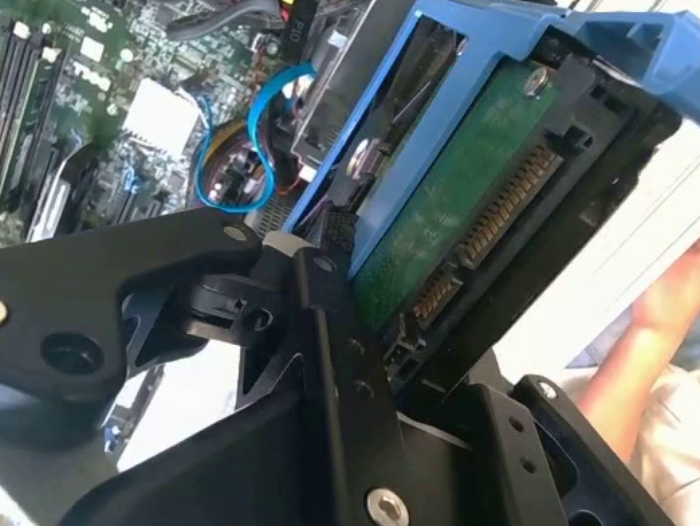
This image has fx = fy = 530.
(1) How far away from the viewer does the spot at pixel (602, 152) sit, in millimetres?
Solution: 86 millimetres.
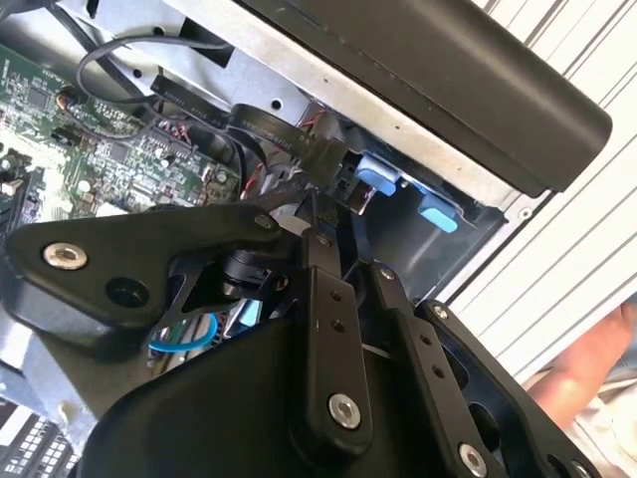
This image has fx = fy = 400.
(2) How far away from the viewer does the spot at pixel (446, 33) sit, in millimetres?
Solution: 118 millimetres.
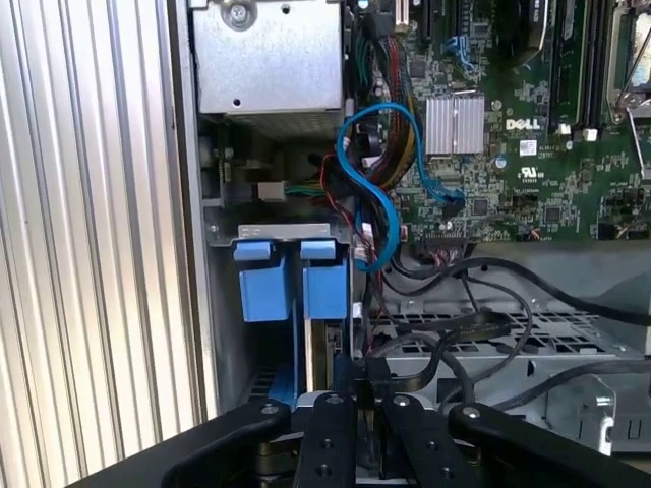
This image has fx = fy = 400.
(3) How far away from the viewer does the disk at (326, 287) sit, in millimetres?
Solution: 195 millimetres.
